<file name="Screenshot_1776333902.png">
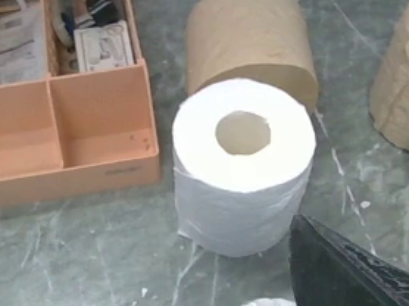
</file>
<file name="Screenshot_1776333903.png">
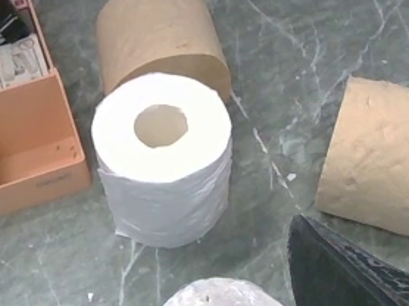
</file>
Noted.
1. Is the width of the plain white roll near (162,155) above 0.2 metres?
Nope
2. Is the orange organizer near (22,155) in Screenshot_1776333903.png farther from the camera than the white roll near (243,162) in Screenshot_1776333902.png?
Yep
